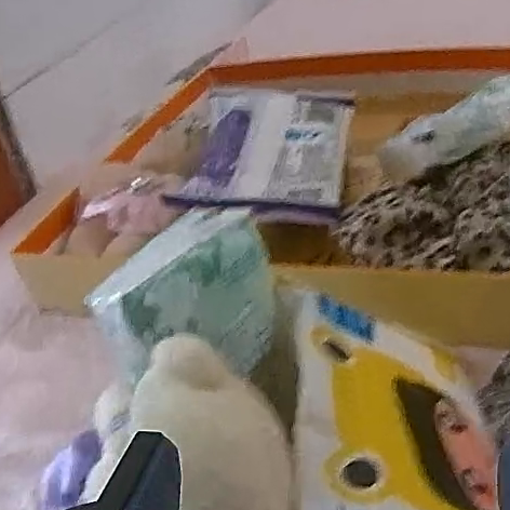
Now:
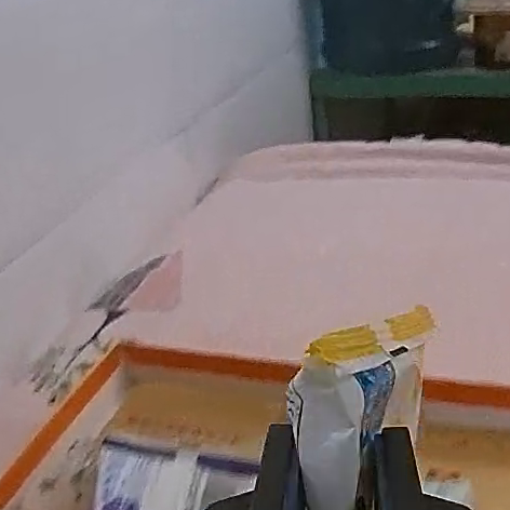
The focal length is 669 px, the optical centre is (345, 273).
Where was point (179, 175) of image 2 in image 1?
out of view
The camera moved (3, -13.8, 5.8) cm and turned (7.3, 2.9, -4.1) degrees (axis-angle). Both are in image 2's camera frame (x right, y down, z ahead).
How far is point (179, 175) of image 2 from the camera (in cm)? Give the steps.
Same point in image 1: out of view, so can't triangulate
Depth by eye ≈ 71.9 cm
